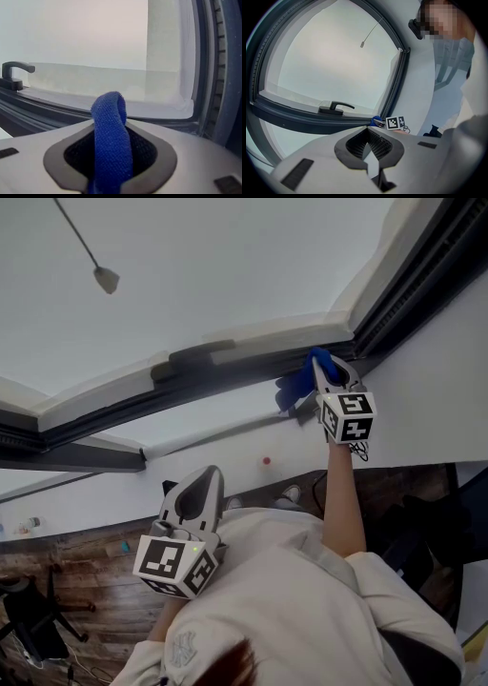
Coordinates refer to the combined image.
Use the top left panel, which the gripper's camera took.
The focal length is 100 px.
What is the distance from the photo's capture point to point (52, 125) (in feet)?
0.422

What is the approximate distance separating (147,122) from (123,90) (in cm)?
6.4

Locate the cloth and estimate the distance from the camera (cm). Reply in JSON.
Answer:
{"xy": [112, 138], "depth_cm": 7.4}

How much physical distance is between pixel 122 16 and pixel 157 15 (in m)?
0.056

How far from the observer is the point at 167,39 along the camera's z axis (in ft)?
0.426

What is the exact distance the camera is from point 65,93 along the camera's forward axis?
0.613 feet

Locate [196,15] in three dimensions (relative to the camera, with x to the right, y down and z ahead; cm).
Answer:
(9.6, -9.1, 8.6)

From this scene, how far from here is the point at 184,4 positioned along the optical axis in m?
0.098

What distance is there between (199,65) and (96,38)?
15.2 cm

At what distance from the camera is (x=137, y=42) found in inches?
5.56

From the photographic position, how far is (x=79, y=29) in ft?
0.469

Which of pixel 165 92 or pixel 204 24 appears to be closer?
pixel 204 24

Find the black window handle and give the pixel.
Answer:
(8, 71)

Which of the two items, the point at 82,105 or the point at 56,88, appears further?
the point at 56,88

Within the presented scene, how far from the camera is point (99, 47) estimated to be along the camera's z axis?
150 millimetres

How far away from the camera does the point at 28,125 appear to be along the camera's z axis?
4.93 inches

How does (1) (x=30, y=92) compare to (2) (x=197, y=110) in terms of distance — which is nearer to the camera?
(2) (x=197, y=110)

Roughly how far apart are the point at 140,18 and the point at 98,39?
0.076 meters

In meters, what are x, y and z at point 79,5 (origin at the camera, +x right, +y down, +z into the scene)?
(-0.074, -0.160, 0.127)
